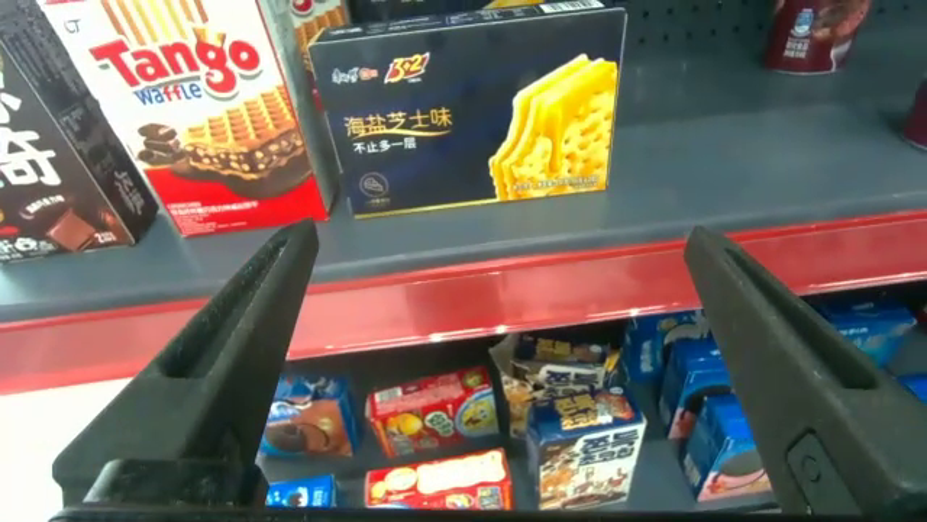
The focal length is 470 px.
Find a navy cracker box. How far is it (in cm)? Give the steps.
Position in the image: (471, 108)
Edge pixels: (328, 124), (617, 92)
Apparent size = √((617 − 328)² + (124 − 92)²) = 291 px
Actual size ≈ 15.8 cm
Distance = focal length × actual size ÷ apparent size = 470 × 15.8 ÷ 291 = 25.5 cm
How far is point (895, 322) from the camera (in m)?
0.533
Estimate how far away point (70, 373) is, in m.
0.260
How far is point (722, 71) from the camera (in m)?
0.430
